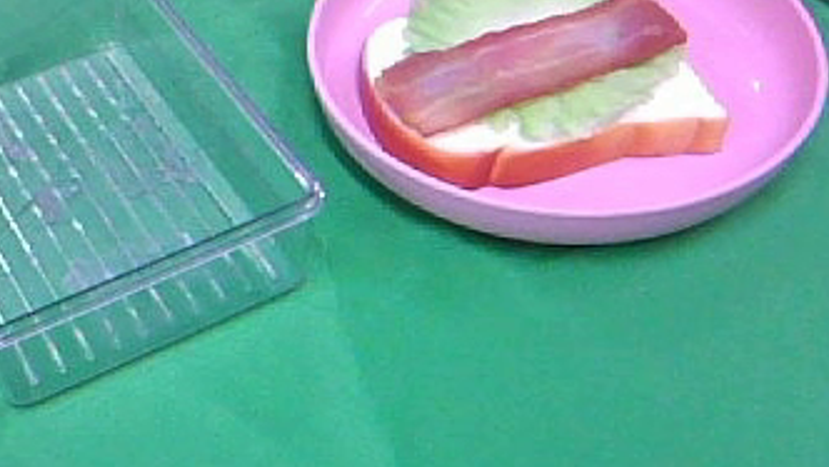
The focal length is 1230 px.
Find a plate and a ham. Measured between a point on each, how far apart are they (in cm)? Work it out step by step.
Plate: at (760, 58), depth ~ 52.8 cm
Ham: at (438, 88), depth ~ 49.8 cm
Gap in the image plane ~ 14.2 cm
Depth gap = 52.8 - 49.8 = 3.0 cm
Distance = sqrt(gap in the image plane**2 + depth gap**2) = sqrt(14.2**2 + 3.0**2) = 14.5 cm
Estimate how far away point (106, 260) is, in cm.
48.0
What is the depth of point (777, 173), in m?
0.463
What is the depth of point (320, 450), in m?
0.422
